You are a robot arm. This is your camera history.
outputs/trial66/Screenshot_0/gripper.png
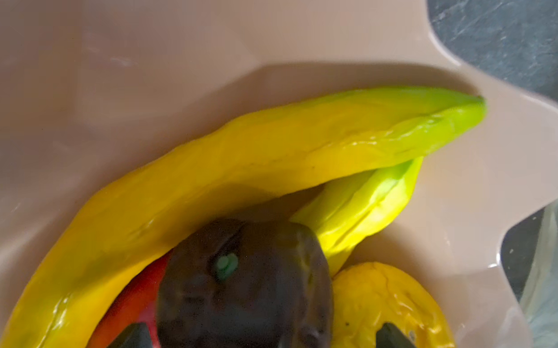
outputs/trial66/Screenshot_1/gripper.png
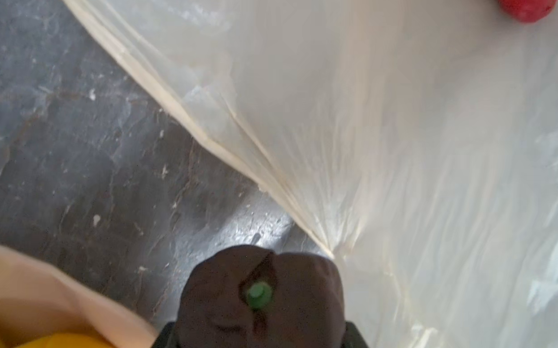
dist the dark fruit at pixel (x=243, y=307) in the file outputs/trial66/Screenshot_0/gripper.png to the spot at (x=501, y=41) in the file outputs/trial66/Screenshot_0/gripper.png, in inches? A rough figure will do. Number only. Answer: 7
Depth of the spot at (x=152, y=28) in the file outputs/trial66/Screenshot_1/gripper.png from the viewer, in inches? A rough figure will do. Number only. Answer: 6
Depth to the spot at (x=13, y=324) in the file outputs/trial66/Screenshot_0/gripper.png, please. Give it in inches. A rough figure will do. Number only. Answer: 4
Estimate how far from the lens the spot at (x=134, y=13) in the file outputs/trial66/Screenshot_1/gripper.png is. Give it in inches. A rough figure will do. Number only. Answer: 5
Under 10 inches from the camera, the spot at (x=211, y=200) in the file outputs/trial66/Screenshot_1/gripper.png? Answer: Yes.
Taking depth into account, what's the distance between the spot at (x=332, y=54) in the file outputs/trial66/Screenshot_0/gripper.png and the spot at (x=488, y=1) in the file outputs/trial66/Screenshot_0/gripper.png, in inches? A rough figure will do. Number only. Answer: 4
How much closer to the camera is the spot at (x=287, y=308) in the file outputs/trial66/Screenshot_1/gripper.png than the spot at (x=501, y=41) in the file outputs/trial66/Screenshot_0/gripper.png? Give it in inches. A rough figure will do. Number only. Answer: 3
